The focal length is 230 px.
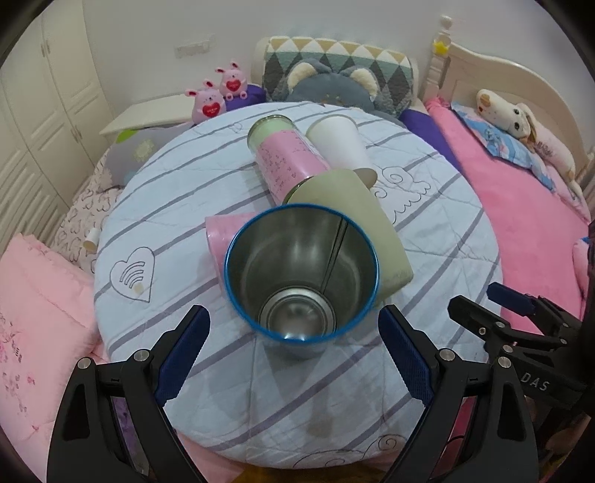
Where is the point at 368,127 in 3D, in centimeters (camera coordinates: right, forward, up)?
(13.5, 35.4, 20.7)

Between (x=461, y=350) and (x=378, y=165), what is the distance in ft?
0.84

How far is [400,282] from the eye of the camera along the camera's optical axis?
144 millimetres

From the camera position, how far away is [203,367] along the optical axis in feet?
0.52

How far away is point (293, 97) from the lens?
764mm

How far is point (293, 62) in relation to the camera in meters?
0.76

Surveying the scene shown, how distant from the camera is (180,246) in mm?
220

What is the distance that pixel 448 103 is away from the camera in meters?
0.81

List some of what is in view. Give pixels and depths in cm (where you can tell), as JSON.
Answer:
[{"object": "round striped cushion", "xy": [179, 193], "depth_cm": 26.3}, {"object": "pink-labelled cup", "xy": [286, 159], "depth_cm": 20.7}, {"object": "pink cup", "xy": [224, 237], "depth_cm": 15.9}, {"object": "white paper cup", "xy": [340, 145], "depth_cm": 23.2}, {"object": "pale green cup", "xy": [378, 238], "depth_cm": 15.4}, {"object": "blue metal cup", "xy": [301, 282]}]

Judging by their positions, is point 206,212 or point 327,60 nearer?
point 206,212

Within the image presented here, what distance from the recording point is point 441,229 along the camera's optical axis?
23.5 cm

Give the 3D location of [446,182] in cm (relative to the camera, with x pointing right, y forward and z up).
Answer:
(23.3, 28.2, 9.4)

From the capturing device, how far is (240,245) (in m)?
0.10

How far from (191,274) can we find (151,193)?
0.15 meters

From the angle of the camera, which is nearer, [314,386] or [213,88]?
[314,386]

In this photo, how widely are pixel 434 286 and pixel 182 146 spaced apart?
403 mm

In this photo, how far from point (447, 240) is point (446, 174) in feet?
0.46

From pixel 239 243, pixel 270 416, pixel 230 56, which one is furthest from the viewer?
pixel 230 56
